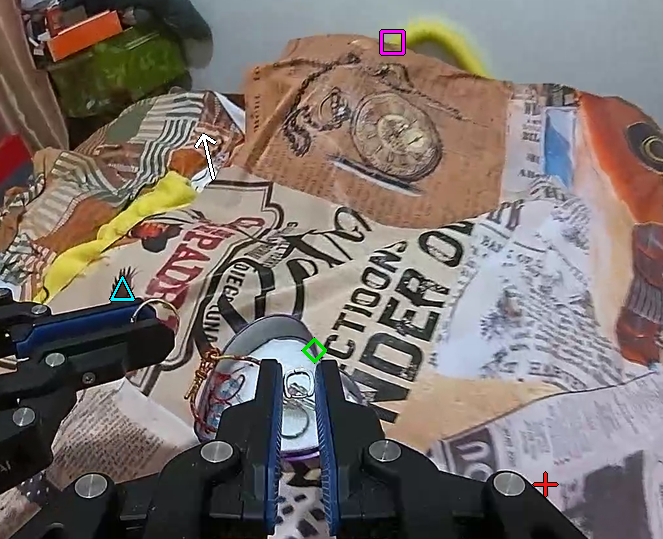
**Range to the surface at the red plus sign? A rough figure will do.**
About 0.17 m.

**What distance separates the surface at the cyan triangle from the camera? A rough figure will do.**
Maybe 0.31 m.

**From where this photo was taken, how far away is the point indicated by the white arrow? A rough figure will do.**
Maybe 0.89 m.

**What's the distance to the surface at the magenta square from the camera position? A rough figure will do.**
Depth: 1.19 m.

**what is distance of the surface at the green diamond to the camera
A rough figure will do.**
About 0.26 m.

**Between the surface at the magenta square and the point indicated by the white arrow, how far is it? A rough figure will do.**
Best guess: 0.74 m.

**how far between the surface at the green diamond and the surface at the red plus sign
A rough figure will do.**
It comes to 0.17 m.

